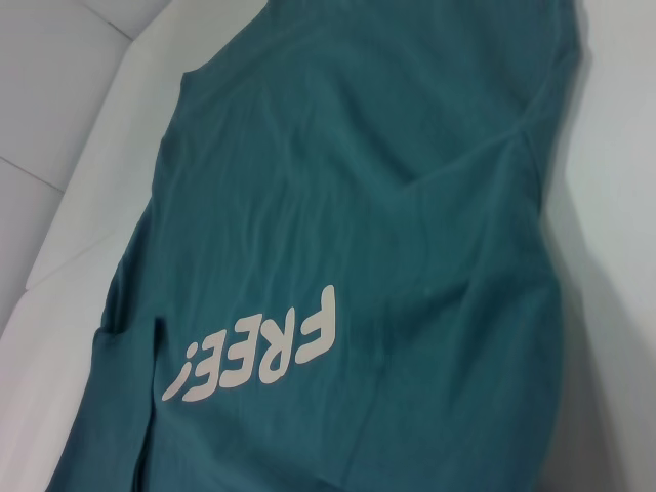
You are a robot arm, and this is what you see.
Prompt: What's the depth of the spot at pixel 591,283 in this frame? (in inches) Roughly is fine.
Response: 10

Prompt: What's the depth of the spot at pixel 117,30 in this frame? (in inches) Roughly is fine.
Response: 52

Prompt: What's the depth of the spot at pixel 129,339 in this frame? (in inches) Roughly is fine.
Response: 23

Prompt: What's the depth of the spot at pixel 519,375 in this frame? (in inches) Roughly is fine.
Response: 10

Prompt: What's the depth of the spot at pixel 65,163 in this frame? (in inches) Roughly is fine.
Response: 46

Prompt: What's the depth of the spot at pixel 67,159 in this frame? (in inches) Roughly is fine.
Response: 46

